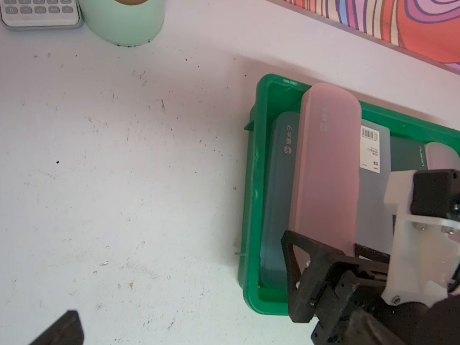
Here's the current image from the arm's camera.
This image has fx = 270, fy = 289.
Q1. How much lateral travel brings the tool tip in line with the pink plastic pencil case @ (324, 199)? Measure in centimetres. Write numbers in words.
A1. right by twelve centimetres

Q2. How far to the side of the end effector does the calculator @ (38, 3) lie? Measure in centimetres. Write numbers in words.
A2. left by twenty centimetres

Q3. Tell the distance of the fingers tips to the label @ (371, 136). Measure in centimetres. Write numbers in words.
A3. thirty-five centimetres

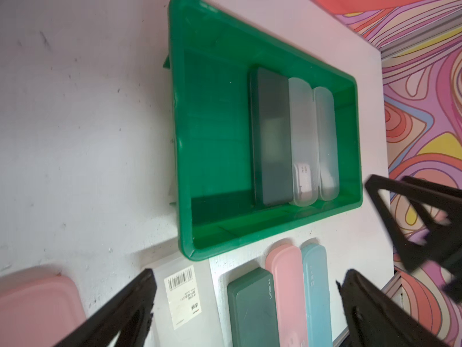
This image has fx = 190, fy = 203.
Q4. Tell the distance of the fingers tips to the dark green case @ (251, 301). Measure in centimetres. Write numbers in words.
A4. twenty-two centimetres

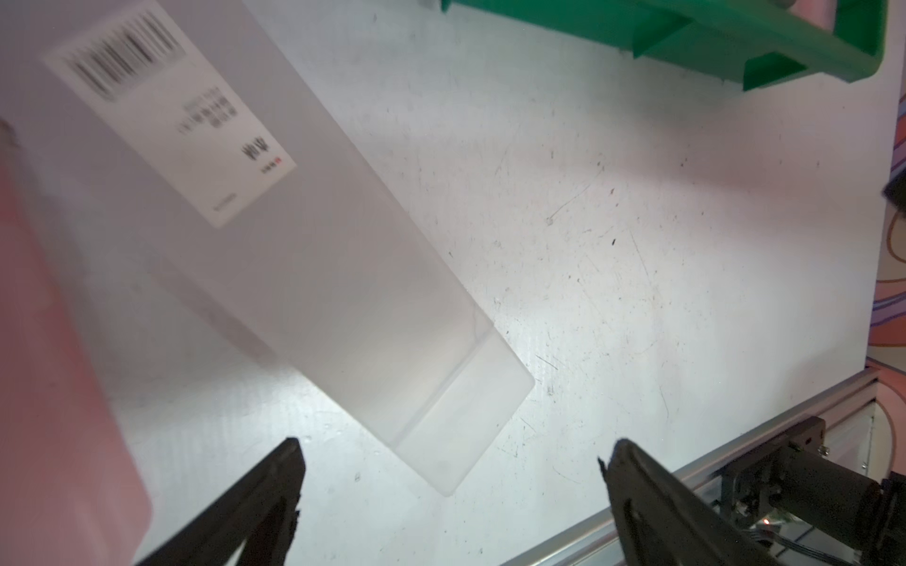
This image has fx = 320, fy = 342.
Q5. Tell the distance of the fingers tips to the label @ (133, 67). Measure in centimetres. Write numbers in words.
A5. sixteen centimetres

